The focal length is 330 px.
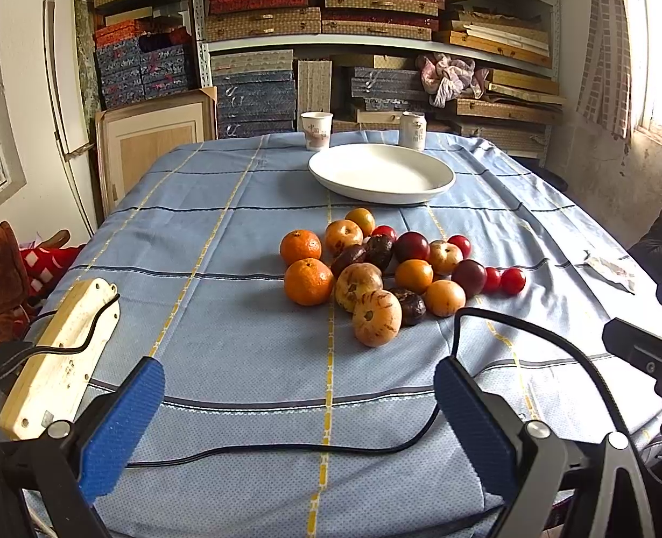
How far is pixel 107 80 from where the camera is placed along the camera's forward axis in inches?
48.63

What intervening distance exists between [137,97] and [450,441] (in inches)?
73.06

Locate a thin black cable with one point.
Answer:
[281,446]

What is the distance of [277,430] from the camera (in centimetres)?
20.5

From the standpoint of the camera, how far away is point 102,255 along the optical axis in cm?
37.3

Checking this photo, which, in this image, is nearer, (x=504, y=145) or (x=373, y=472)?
(x=373, y=472)

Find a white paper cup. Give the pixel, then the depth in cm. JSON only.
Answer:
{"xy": [315, 131], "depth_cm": 70.0}

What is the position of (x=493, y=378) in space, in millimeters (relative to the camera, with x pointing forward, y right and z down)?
(218, 123, 81)

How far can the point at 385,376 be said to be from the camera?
244 millimetres

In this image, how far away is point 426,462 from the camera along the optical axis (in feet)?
0.560

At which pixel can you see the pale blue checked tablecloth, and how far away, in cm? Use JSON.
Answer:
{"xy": [216, 257], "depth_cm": 38.6}

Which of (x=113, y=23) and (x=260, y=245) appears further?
(x=113, y=23)

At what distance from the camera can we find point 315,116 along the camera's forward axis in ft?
2.362

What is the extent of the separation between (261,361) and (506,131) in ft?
5.818

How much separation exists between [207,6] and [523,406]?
1.700m

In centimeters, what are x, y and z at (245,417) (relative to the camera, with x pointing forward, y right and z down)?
(21.4, -5.9, 10.6)

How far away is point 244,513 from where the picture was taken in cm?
15.0

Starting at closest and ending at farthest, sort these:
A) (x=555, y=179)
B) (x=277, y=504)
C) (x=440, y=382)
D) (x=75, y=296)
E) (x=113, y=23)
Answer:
(x=440, y=382) → (x=277, y=504) → (x=75, y=296) → (x=113, y=23) → (x=555, y=179)

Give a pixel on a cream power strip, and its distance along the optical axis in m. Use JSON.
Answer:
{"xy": [62, 358], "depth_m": 0.194}

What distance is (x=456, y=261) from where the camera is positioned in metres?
0.353

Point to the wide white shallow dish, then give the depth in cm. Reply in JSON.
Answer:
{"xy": [381, 174], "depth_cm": 59.9}

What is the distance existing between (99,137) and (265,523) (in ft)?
5.810
